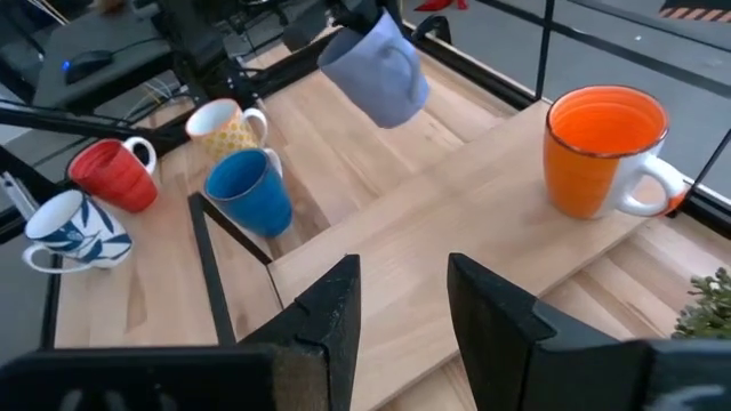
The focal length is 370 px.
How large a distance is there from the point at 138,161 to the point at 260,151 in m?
0.276

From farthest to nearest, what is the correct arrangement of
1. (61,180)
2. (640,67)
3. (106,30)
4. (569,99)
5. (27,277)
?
(640,67)
(106,30)
(61,180)
(27,277)
(569,99)

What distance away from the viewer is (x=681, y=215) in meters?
0.378

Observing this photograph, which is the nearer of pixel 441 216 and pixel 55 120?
pixel 441 216

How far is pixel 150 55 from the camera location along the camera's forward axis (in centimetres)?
87.5

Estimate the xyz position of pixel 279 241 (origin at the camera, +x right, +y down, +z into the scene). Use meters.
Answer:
(-0.127, 0.046, 0.507)

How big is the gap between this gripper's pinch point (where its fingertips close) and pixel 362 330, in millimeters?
264

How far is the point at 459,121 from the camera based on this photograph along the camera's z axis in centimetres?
55.8

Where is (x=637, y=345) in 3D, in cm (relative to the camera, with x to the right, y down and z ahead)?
(2.9, 1.5, 4.0)

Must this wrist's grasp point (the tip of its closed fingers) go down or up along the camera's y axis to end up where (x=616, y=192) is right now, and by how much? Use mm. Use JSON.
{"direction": "up", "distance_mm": 31}

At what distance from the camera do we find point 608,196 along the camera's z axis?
0.313 metres

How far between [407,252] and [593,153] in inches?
7.64

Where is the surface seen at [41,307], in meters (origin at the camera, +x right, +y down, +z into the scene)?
(-0.493, 0.149, 0.547)

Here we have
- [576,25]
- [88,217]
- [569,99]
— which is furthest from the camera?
[576,25]

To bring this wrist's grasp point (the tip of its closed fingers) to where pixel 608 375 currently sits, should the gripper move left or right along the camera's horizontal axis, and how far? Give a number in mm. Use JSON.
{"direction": "right", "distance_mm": 18}

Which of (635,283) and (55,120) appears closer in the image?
(635,283)

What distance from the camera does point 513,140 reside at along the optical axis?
44.8 centimetres

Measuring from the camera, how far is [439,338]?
0.330 meters

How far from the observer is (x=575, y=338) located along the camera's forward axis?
2.37 inches

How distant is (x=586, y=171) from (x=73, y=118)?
30.92 inches

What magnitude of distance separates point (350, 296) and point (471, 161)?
1.298ft

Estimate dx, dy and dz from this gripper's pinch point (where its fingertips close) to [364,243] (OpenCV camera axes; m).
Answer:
(-0.019, 0.022, 0.304)

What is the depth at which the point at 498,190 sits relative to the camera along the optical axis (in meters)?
0.411

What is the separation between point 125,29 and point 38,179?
59.1 centimetres

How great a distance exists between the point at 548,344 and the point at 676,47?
2.302 metres

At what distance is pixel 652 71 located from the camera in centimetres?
166.7

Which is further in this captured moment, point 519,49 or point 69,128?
point 519,49
